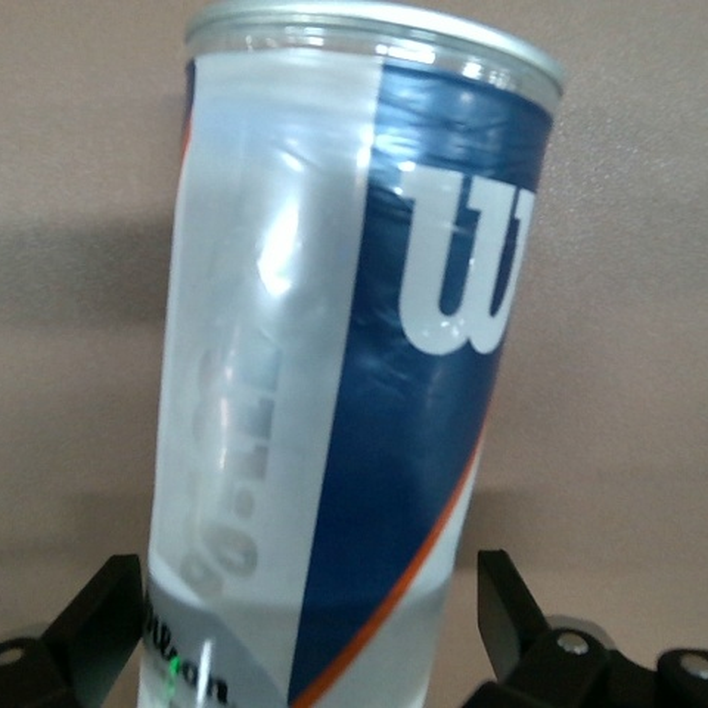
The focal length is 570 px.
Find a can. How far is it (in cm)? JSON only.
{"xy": [345, 369], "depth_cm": 10.1}
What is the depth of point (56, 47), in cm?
15.2
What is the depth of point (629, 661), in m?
0.107
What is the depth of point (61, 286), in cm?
16.7
